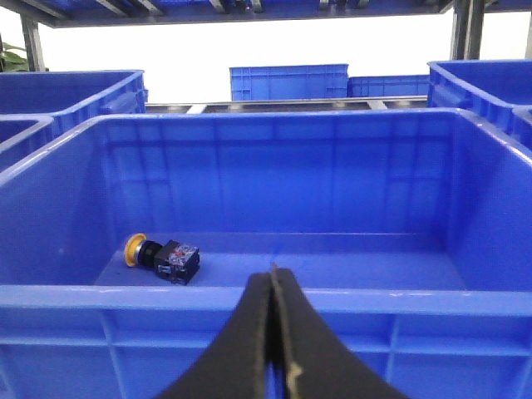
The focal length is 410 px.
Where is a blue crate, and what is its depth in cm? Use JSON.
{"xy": [294, 82], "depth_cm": 149.9}
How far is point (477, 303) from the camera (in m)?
0.180
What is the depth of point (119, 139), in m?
0.487
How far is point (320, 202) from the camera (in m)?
0.509
